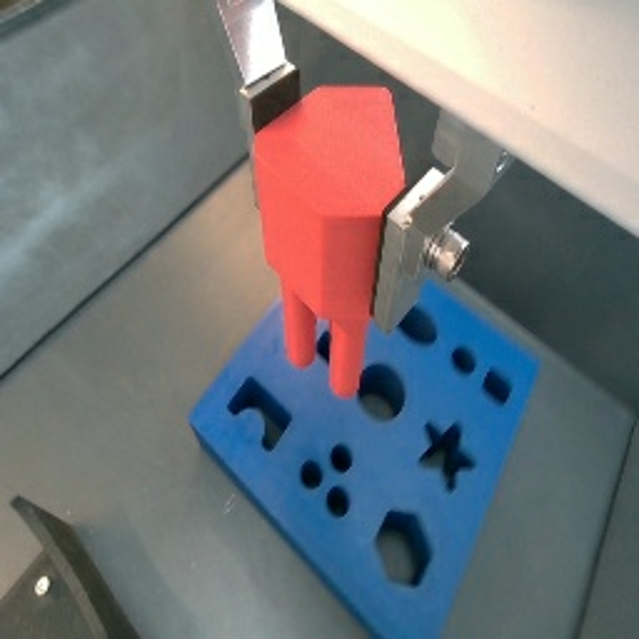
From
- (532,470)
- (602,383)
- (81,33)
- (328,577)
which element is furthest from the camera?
(81,33)

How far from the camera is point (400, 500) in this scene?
0.306 meters

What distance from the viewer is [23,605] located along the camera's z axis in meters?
0.310

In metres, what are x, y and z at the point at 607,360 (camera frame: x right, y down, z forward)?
(0.295, 0.031, 0.385)

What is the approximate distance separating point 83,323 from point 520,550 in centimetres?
46.9

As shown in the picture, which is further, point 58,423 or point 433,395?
point 58,423

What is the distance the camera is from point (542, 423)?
0.386m

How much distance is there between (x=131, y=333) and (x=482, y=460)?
362mm

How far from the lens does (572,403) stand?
15.56 inches

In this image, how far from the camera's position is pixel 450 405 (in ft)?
1.116

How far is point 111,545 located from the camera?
33.5 cm

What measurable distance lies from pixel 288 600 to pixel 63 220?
1.230ft

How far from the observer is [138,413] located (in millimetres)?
386

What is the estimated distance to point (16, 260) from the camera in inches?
15.83

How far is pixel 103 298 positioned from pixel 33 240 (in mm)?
80

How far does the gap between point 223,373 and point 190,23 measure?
0.364m

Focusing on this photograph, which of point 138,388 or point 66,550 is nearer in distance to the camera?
point 66,550

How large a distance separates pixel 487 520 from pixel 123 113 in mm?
508

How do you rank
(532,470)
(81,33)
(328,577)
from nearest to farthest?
(328,577) < (532,470) < (81,33)

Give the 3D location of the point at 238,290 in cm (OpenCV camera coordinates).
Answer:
(-8.5, -2.5, 44.8)

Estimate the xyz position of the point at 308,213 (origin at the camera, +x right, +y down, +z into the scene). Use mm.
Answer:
(-1, -24, 116)

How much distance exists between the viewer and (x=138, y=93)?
1.526 ft

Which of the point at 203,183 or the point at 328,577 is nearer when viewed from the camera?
the point at 328,577
